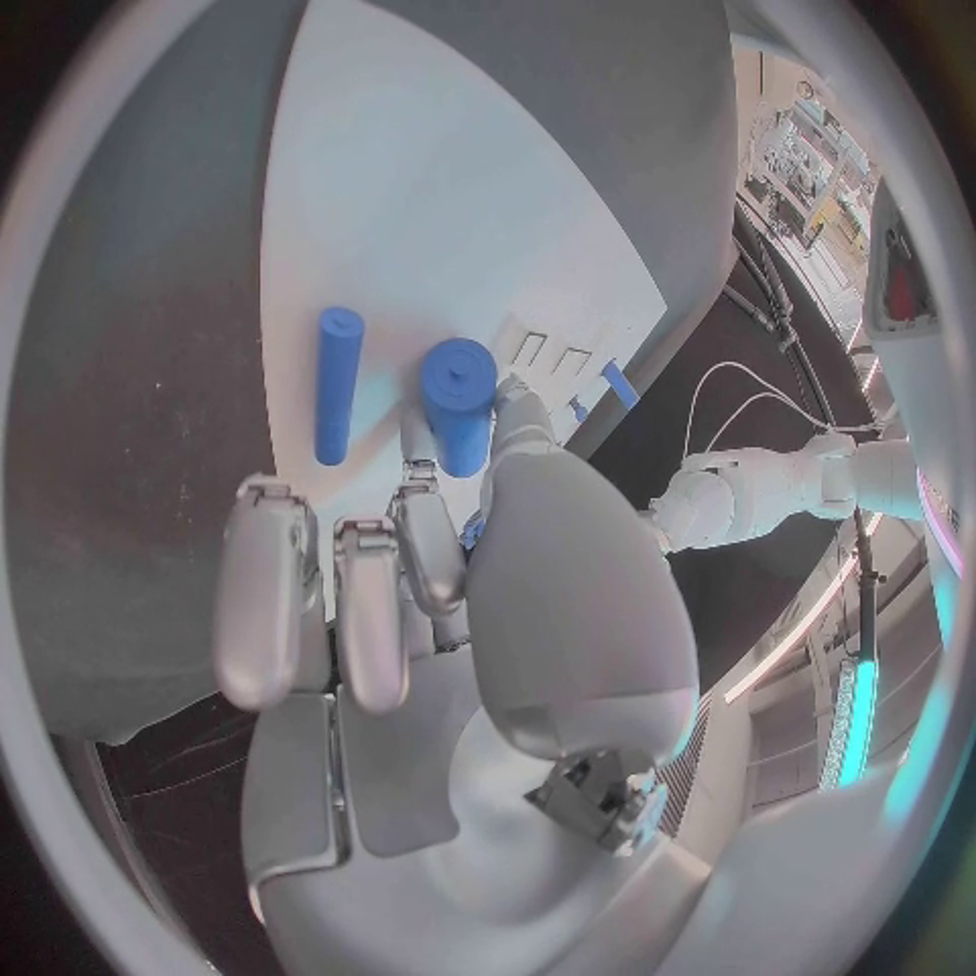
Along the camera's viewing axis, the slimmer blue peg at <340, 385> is 8.0 centimeters out.
